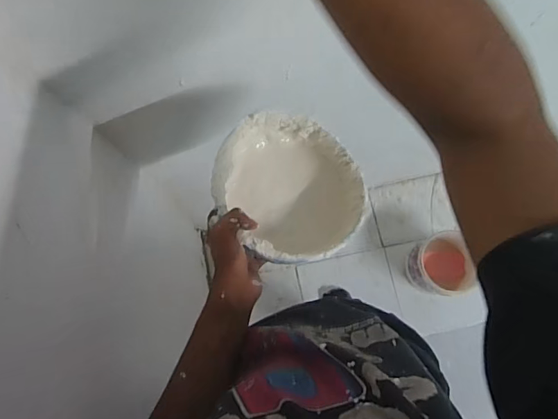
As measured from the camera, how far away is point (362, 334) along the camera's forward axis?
0.477 metres

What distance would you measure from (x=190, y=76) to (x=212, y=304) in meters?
0.321

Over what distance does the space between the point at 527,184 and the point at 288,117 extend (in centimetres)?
36.0

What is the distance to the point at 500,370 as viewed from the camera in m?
0.252

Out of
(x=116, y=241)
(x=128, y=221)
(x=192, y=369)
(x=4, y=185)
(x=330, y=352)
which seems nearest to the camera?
(x=330, y=352)

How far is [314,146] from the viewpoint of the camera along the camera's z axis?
0.591 meters

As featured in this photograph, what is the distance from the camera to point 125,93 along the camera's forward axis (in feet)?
1.875

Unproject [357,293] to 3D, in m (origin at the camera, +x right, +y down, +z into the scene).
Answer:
(0.242, 0.258, 1.366)

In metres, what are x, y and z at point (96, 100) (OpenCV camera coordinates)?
(-0.228, -0.136, 0.551)

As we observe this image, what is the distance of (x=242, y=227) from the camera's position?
1.582 feet

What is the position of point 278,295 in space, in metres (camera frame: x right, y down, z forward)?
(-0.002, 0.275, 1.406)

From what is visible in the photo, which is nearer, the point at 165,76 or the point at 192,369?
the point at 192,369

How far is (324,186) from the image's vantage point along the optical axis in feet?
1.940

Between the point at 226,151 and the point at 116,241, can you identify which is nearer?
the point at 226,151

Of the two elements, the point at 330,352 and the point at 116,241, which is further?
the point at 116,241

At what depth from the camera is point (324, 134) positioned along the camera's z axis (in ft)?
1.852

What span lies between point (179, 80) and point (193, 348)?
357mm

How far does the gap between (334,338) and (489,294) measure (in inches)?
10.17

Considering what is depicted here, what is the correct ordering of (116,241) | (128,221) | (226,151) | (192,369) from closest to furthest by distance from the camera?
(192,369)
(226,151)
(116,241)
(128,221)

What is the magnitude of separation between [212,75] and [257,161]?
14.7 centimetres

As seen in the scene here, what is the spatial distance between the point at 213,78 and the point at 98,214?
0.249 meters

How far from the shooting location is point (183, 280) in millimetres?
649

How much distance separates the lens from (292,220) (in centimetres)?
58.2
